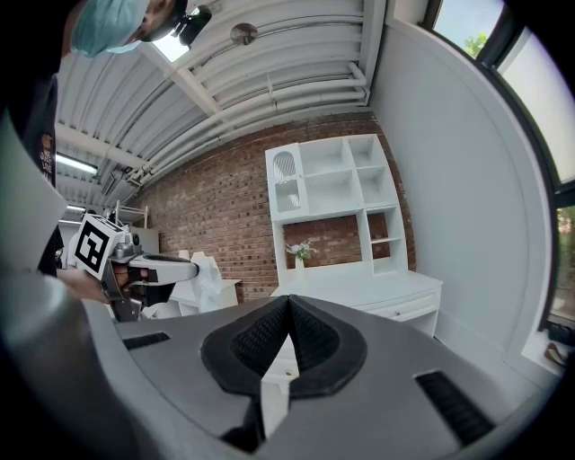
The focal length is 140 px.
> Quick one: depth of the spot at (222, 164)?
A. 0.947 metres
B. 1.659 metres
B. 1.659 metres
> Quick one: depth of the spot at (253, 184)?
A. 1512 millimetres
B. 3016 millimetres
A. 1512 millimetres
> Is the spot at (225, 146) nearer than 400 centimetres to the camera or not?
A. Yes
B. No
A. Yes
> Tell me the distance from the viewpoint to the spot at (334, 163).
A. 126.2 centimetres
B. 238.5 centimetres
A. 126.2 centimetres
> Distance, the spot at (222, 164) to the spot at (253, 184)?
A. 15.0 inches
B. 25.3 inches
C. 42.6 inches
B. 25.3 inches
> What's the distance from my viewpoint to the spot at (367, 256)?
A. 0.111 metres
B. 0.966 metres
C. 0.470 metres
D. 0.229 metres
B. 0.966 metres
